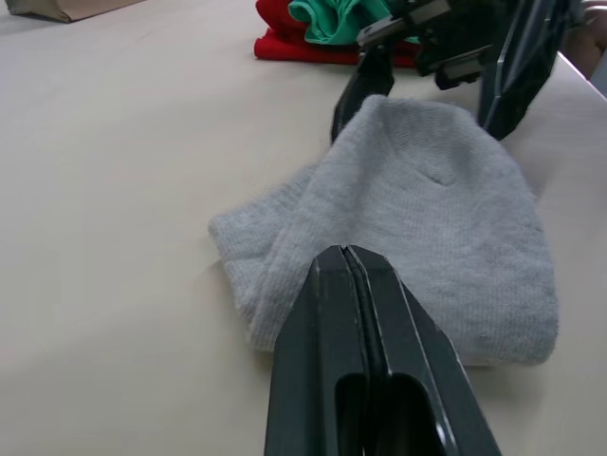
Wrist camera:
Input: From the camera, how far is the point at (467, 326)?
Output: Around 9.6 centimeters.
Input: Which is closer to the camera if you compare the point at (453, 129) and the point at (506, 180)?
Output: I'd say the point at (506, 180).
Input: Camera distance of the point at (183, 264)?
Output: That's 14.1 centimeters.
Input: Which of the point at (334, 308) or the point at (517, 362) is the shorter distance from the camera?
Output: Pretty sure it's the point at (334, 308).
Input: Need depth of the point at (209, 317) from the camera.
Output: Depth: 12.0 centimeters.
